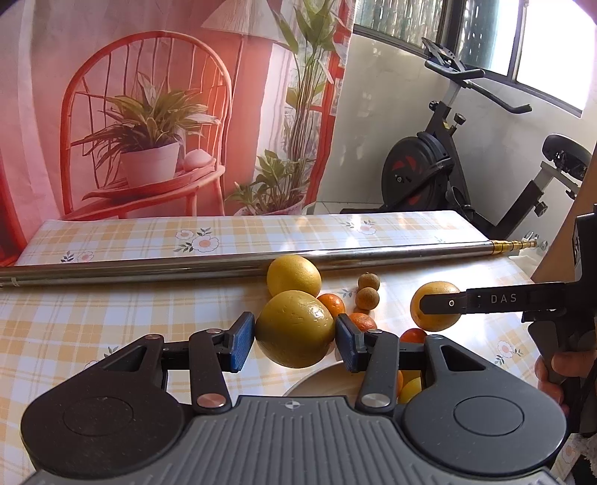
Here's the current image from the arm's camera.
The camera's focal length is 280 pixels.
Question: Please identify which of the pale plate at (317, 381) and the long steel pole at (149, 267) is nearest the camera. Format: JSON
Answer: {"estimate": "pale plate"}

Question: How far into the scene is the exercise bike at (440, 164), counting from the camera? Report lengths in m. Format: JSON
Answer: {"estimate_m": 1.043}

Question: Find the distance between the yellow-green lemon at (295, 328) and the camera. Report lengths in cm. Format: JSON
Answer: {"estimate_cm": 13.4}

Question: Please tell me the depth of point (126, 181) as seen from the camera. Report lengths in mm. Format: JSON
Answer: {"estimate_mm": 500}

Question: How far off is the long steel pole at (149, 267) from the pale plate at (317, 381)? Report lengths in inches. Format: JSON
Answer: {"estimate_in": 8.6}

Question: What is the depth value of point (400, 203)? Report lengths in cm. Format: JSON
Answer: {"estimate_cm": 133.5}

